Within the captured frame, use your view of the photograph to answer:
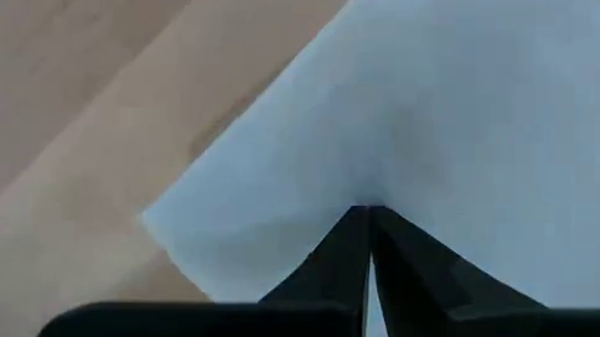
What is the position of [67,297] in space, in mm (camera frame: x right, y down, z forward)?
(-78, 43, 139)

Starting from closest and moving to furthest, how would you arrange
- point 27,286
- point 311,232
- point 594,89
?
point 594,89 → point 311,232 → point 27,286

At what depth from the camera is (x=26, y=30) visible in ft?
0.390

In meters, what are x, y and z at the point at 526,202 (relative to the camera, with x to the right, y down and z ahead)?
(0.055, 0.008, 0.094)

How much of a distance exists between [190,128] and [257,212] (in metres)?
0.030

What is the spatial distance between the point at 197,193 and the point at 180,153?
1.3 centimetres

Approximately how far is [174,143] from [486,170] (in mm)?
84

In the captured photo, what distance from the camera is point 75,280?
137 millimetres

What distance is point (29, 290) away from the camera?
5.60 inches

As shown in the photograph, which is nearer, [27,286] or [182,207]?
[182,207]

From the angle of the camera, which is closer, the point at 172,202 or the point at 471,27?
the point at 471,27

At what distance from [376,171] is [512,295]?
48 millimetres

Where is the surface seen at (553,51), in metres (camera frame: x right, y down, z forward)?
(0.057, -0.026, 0.085)

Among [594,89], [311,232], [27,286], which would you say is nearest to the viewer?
[594,89]

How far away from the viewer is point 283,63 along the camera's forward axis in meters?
0.102

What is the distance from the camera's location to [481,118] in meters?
0.092

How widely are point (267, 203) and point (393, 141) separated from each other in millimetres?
38

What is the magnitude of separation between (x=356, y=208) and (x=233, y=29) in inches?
2.22

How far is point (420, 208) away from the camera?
10.1 cm

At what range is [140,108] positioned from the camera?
0.117 m

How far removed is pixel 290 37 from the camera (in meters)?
0.101

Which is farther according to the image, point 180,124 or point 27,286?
point 27,286

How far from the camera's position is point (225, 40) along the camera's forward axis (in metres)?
0.106
